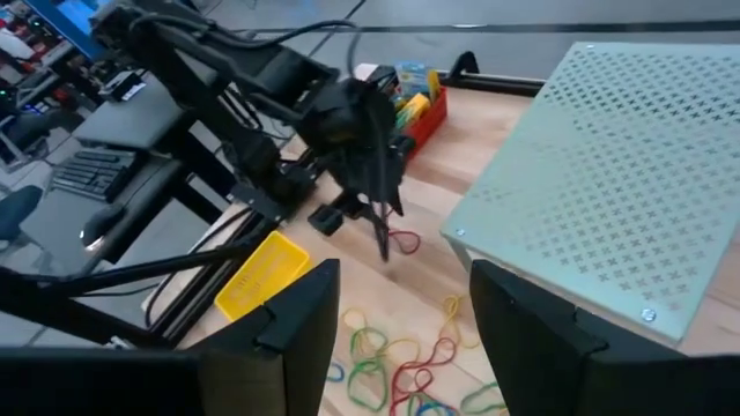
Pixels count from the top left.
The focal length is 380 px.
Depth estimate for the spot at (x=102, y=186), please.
1.005 metres.
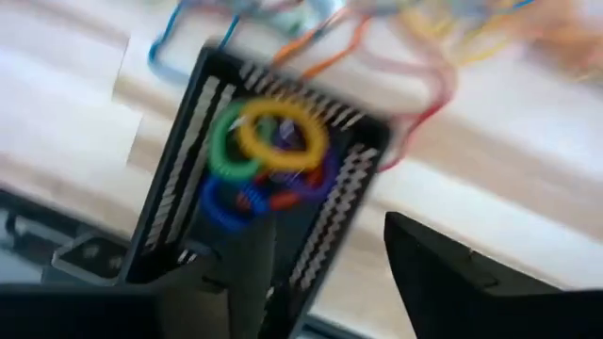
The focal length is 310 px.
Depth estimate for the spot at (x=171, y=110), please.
0.218 metres.
